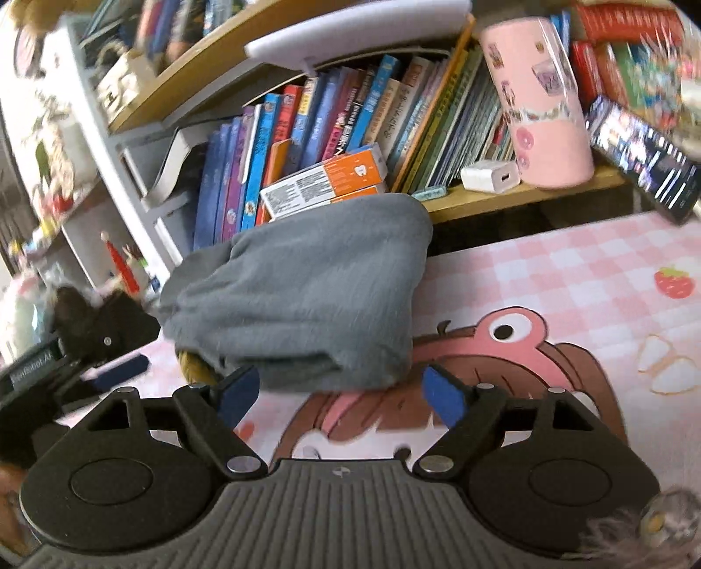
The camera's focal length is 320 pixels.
Q1. Is the white charger located at 491,175 less than 18 cm from the camera?
A1. no

Q2. From this vantage point, how far off is the bookshelf located at 504,199? Reply in plain English.
A2. 29.1 cm, roughly.

Q3. How far into the scene is the desk located at 546,280, counting from the camera? Reply in plain English.
A3. It's roughly 21.8 cm from the lens.

Q4. how far is it the surface at 520,45 to the desk located at 546,280
Reply in plain English.
A4. About 21.0 cm, straight-line.

Q5. The leaning books located at 351,105 is how far from the camera? Reply in plain English.
A5. Roughly 34.6 cm from the viewpoint.

Q6. If I'm looking through this camera, how far away is the pink cup located at 539,100? Reply in plain English.
A6. Its depth is about 21.3 cm.

